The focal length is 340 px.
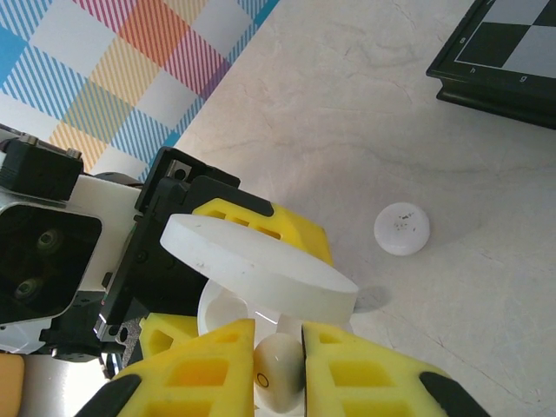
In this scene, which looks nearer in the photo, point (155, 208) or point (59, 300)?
point (59, 300)

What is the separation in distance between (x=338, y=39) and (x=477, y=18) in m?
0.197

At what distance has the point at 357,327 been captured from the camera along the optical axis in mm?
319

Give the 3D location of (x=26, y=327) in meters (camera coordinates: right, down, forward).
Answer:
(-0.257, 0.123, 0.351)

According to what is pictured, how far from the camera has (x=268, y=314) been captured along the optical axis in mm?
109

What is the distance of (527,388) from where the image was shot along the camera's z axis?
9.21 inches

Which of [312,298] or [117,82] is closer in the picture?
[312,298]

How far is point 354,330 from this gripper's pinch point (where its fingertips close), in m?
0.251

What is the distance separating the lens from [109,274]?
0.517 ft

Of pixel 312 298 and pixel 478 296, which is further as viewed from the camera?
pixel 478 296

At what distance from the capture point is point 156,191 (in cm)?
15.0

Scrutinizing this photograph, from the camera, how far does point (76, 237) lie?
0.121 m

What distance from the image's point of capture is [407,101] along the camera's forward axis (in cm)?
36.7

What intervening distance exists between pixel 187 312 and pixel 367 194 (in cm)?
25.5

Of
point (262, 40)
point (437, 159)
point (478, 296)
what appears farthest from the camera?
point (262, 40)

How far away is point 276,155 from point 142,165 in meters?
0.362

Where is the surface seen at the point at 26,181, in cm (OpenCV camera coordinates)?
(-8.1, -0.9, 11.1)

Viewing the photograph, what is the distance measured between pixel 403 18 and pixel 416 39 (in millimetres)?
43

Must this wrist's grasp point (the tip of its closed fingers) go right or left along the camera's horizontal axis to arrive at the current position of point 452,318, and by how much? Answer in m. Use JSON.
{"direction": "right", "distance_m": 0.143}

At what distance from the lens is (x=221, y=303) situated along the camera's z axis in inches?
4.80

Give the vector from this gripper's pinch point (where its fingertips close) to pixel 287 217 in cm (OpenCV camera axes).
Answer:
(0.3, -3.2, 3.4)

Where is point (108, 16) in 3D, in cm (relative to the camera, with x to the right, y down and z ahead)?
(-25.8, -30.1, 52.7)

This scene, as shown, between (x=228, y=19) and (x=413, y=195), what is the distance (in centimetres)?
49.4

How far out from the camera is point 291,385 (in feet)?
0.283

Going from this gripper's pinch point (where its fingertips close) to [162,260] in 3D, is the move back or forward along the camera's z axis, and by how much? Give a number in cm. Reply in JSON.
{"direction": "forward", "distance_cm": 6.4}

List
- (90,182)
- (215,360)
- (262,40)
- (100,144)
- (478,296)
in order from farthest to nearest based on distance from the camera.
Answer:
1. (100,144)
2. (262,40)
3. (478,296)
4. (90,182)
5. (215,360)

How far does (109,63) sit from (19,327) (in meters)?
0.425
